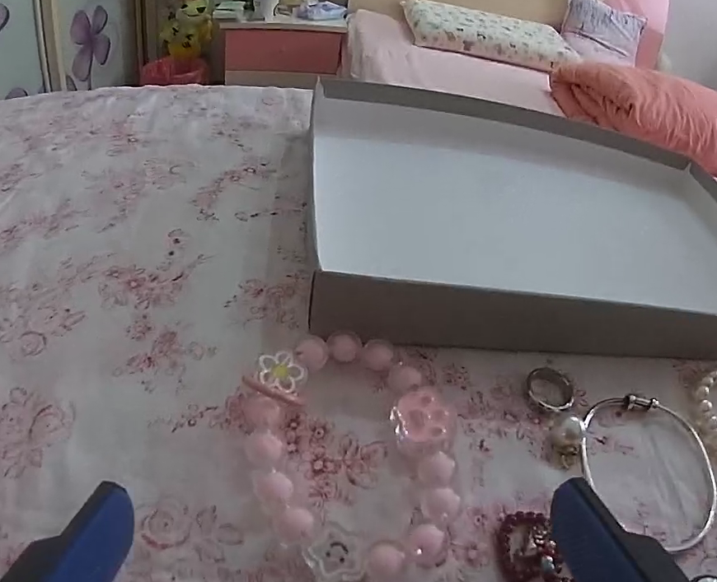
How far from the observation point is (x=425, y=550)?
13.1 centimetres

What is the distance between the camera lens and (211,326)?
192mm

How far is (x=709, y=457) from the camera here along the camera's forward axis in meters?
0.18

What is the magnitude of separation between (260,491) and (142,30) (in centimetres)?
228.0

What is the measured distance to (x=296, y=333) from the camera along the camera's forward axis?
196mm

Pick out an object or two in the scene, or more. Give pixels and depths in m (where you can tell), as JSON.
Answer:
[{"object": "thin silver bangle", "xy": [656, 469]}, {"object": "pink bead bracelet", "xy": [347, 453]}, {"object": "ring", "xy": [550, 388]}, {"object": "grey box", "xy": [553, 222], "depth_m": 0.287}]

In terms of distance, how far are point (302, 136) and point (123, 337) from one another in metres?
0.20

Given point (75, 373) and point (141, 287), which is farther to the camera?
point (141, 287)

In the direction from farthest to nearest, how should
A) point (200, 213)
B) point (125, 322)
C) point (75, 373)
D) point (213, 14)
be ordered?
point (213, 14)
point (200, 213)
point (125, 322)
point (75, 373)

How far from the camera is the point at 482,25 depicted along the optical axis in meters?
1.67

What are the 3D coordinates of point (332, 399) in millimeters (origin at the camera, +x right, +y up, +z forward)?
(-9, -38, 175)

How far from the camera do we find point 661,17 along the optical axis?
184.6 cm

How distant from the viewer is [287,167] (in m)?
0.29

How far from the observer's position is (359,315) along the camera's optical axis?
183 millimetres

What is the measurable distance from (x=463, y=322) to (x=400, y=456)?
0.06 metres

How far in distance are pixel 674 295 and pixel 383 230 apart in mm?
176

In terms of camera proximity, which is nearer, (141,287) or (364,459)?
(364,459)

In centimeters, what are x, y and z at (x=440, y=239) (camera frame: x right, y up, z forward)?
(4.1, 2.7, 25.5)
